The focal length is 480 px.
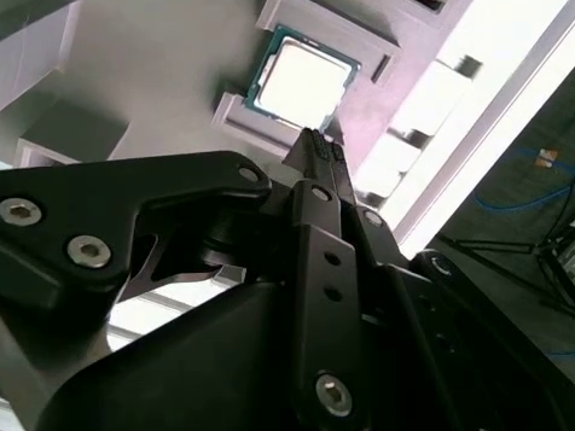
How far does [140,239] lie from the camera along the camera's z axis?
0.096 meters

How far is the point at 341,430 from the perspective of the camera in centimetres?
6.2

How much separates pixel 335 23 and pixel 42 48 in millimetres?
112

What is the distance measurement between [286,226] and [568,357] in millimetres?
1873

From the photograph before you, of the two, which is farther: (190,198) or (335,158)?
(335,158)

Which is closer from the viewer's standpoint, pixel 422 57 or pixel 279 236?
pixel 279 236

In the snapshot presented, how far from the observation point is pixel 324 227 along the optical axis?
110mm

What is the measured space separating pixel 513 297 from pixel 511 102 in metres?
1.425

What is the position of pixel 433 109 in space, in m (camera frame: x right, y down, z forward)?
(0.068, -0.050, 0.222)

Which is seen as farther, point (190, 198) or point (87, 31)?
point (87, 31)

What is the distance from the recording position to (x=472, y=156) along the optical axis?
237mm

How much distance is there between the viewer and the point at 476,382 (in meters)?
0.080

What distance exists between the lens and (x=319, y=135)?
17.5cm

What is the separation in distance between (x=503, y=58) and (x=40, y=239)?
0.671ft

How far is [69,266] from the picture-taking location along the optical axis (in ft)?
0.229

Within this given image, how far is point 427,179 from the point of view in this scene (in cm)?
24.5

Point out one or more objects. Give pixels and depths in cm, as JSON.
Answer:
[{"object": "cpu", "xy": [298, 86], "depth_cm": 19.4}]

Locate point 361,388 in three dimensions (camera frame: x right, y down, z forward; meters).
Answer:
(0.011, 0.025, 0.070)
